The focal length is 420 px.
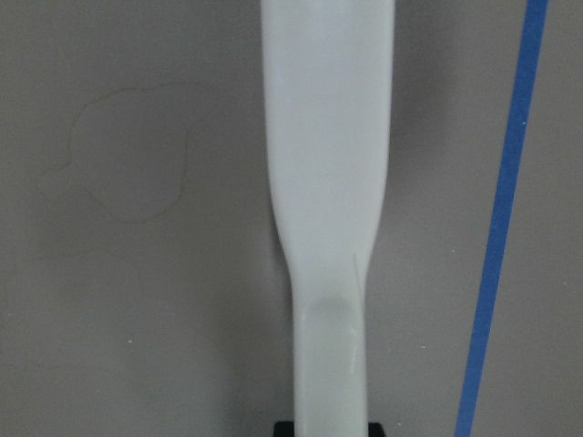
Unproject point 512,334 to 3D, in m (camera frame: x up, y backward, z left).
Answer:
(-0.069, -0.247, -0.129)

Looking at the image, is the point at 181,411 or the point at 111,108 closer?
the point at 111,108

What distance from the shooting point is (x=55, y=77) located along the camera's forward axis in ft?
0.685

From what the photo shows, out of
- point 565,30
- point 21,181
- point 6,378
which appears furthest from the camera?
point 6,378

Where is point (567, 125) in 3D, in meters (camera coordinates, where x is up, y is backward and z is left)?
(0.047, -0.213, -0.140)

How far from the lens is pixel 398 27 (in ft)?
0.660

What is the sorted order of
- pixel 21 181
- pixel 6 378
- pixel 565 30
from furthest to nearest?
pixel 6 378 → pixel 21 181 → pixel 565 30

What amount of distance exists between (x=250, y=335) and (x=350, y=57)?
0.165 metres

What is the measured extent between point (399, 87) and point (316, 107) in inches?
2.76

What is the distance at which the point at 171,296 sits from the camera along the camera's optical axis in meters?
0.242

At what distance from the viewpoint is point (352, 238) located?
170 mm

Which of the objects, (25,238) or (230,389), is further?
(230,389)

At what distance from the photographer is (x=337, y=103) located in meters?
0.159

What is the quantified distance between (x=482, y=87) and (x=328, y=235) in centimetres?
11.4

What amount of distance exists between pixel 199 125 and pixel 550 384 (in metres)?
0.257

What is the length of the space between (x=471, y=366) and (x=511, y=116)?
0.146 m

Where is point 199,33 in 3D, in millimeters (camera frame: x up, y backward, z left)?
(89, -203, 45)

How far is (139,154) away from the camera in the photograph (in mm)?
219

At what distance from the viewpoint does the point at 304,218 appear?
0.167m

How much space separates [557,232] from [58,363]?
0.980 feet

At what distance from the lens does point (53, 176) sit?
8.77 inches

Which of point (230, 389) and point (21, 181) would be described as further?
point (230, 389)

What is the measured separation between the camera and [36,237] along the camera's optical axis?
232mm
